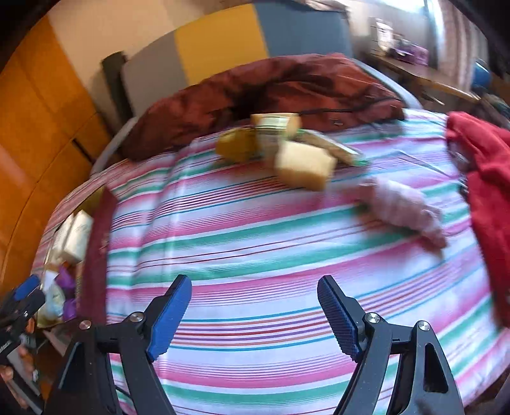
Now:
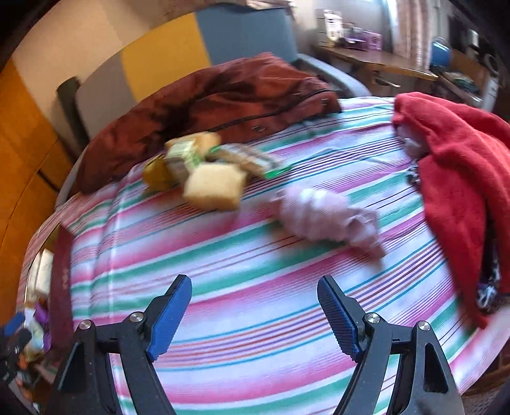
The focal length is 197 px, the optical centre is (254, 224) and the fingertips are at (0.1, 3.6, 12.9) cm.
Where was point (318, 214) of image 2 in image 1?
[403, 203]
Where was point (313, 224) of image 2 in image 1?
[398, 212]
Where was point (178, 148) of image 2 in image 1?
[271, 122]
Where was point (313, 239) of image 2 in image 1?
[396, 225]
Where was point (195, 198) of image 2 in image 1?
[288, 172]
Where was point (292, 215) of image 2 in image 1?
[382, 201]
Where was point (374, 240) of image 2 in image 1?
[439, 233]
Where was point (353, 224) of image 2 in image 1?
[425, 216]
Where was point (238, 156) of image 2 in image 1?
[327, 141]
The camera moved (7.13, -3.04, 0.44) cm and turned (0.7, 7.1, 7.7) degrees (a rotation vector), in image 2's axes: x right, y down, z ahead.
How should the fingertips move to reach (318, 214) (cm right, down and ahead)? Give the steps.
In image 1: (403, 203)
Lens distortion: too large to triangulate
Depth ≈ 17.0 cm
Right of the camera ≈ 5.7 cm
Down from the camera ≈ -0.8 cm
From the fingertips = (right, down, depth) - fingertips = (5.7, -0.8, 17.0) - (0.1, 3.6, 12.9) = (5.6, -4.4, 4.1) cm
Between the fingers? no
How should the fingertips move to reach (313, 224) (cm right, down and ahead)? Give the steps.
In image 1: (398, 212)
Lens distortion: too large to triangulate
Depth ≈ 17.2 cm
Right of the camera ≈ 5.3 cm
Down from the camera ≈ 0.1 cm
From the fingertips = (right, down, depth) - fingertips = (5.3, 0.1, 17.2) - (0.1, 3.6, 12.9) = (5.2, -3.5, 4.3) cm
Between the fingers? no
